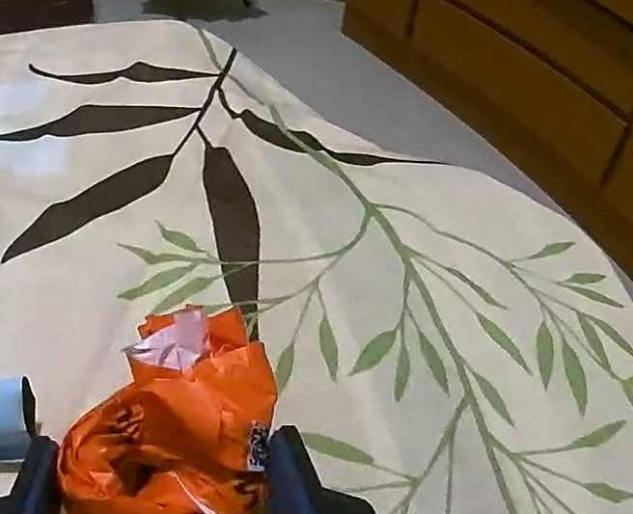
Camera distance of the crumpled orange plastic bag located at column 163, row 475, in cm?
The depth is 9.9 centimetres.
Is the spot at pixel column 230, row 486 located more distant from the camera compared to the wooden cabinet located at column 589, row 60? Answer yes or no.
no
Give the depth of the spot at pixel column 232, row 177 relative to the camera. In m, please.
Looks like 0.229 metres.
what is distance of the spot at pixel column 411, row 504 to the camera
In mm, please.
Somewhere near 139 millimetres.
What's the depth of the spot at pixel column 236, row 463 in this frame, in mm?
105 millimetres.
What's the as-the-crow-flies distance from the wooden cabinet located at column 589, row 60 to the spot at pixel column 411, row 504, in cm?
Around 126.7 centimetres, point to point.
